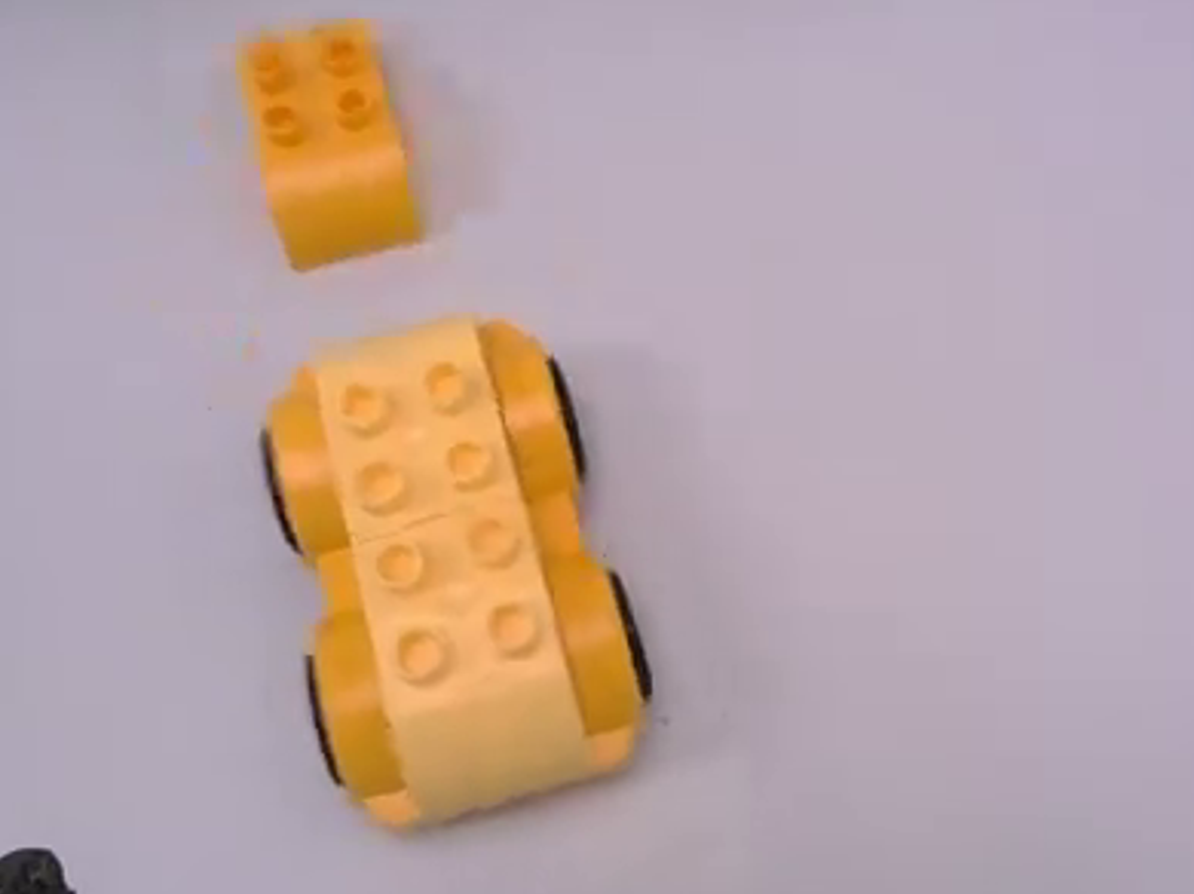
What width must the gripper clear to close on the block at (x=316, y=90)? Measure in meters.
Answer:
The true width of the block at (x=316, y=90) is 0.031 meters.
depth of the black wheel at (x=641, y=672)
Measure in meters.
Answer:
From the viewpoint of this photo, the black wheel at (x=641, y=672) is 0.220 meters away.
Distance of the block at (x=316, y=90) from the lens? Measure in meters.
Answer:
Looking through the camera, the block at (x=316, y=90) is about 0.269 meters away.
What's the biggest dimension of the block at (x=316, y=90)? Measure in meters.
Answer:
The longest visible dimension of the block at (x=316, y=90) is 0.052 meters.
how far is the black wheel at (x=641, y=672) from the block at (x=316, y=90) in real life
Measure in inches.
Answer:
The direct distance between the block at (x=316, y=90) and the black wheel at (x=641, y=672) works out to 5.9 inches.
